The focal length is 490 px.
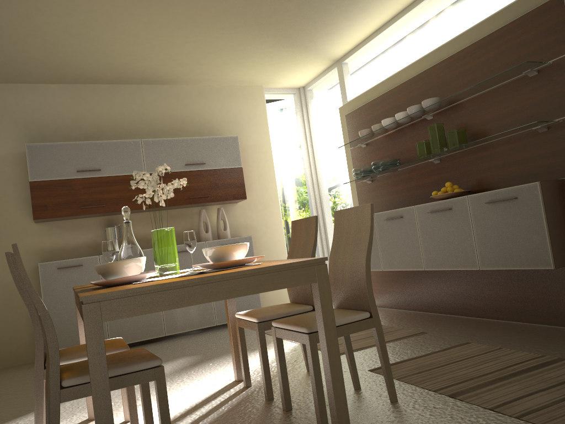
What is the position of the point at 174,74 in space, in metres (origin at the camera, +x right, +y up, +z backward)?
(-1.26, 1.61, -5.71)

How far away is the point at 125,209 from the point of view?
9.44ft

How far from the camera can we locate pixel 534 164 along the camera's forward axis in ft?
11.7

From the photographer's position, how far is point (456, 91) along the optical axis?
416 centimetres

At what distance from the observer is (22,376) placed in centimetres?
449

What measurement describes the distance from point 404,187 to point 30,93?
4.16 meters

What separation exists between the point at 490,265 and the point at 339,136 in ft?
9.98

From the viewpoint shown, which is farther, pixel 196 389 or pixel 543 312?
pixel 543 312

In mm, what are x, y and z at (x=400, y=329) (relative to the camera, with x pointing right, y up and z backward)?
(1010, -1005, -4195)

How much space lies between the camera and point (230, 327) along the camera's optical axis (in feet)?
10.8

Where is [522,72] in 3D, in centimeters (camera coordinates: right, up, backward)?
(170, 99, -347)

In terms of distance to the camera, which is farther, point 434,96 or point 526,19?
point 434,96

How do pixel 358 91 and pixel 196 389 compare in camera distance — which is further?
pixel 358 91

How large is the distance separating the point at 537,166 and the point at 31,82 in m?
5.06

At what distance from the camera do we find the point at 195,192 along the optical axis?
18.6ft

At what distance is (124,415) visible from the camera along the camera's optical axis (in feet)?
9.04

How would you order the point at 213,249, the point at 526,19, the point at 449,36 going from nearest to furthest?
the point at 213,249 < the point at 526,19 < the point at 449,36

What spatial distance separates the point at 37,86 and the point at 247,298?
132 inches

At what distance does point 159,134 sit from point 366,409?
14.4ft

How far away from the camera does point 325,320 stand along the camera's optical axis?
2088mm

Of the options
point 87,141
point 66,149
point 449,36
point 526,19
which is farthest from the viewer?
point 87,141

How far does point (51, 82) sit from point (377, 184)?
3778 millimetres

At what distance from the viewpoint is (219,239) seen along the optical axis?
5.71 metres
